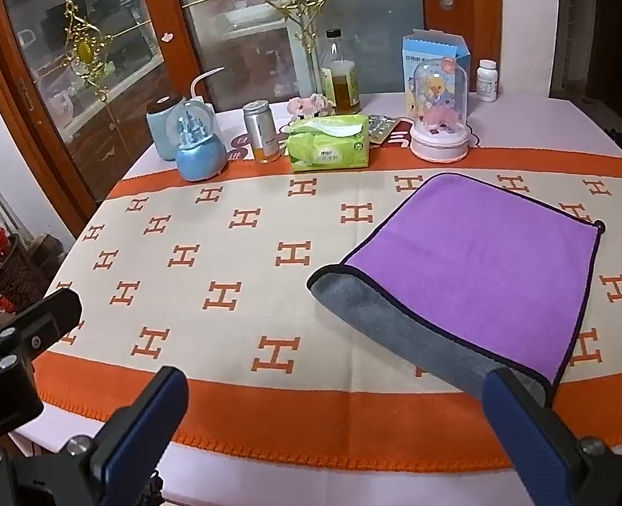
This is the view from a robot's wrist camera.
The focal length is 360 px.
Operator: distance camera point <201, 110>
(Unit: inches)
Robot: Point <201, 110> sits about 23.8 in away.
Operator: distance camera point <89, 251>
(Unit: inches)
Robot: Point <89, 251> sits about 22.9 in away.
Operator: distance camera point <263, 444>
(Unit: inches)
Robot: Point <263, 444> sits about 12.0 in away.
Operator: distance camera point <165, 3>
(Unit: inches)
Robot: Point <165, 3> sits about 27.2 in away.
